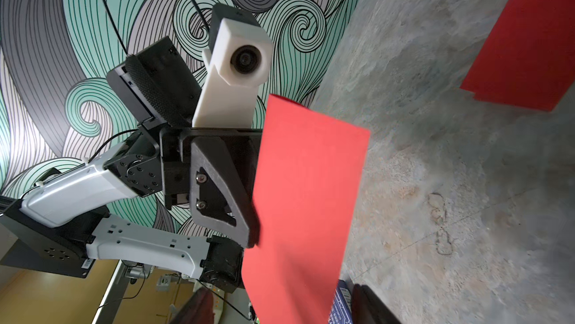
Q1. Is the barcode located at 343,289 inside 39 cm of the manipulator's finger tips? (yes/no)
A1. Yes.

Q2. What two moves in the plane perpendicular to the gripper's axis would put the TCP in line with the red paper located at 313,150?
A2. 1.3 cm to the right and 5.6 cm up.

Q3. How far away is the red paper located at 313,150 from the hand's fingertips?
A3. Approximately 6.0 cm.

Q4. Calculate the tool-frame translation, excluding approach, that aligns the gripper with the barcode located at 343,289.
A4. 7.9 cm to the right and 15.5 cm down.

